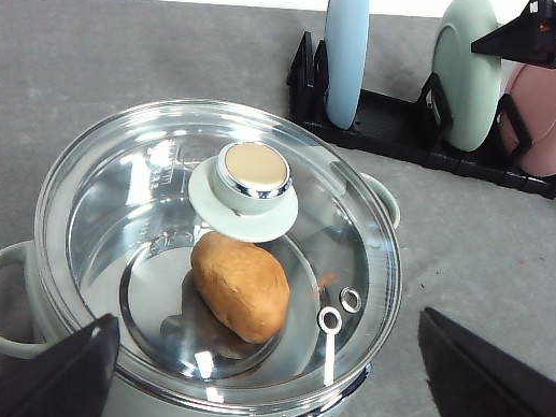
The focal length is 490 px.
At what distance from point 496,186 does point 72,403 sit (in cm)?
69.7

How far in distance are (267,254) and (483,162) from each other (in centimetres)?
43.9

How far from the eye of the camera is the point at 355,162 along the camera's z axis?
2.091 feet

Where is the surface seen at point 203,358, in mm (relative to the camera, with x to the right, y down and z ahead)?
(-56, 114, 373)

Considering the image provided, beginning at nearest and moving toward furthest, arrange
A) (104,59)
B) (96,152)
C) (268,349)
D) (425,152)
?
1. (96,152)
2. (268,349)
3. (104,59)
4. (425,152)

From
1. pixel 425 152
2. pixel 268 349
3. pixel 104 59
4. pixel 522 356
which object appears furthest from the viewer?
pixel 425 152

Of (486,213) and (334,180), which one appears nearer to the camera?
(334,180)

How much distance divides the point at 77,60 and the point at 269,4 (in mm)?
362

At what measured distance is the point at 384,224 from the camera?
37.3 cm

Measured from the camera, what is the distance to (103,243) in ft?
1.21

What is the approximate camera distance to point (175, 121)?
0.38 meters

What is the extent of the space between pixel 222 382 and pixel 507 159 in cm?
52.4

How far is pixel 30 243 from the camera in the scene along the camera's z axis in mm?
291

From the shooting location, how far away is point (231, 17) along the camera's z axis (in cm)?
77.3

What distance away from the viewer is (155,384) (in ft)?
0.83

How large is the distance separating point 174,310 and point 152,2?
20.77 inches

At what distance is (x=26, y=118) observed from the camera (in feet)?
1.70

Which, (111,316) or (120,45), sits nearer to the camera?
(111,316)

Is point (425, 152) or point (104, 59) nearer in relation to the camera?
point (104, 59)

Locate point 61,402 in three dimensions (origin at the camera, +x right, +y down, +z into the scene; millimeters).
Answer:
(-42, 37, 95)

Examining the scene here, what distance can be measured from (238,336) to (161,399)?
0.455 feet

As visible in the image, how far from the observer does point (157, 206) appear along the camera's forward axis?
402 millimetres

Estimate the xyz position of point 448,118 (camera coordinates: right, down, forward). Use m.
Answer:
(0.223, -0.117, 0.640)
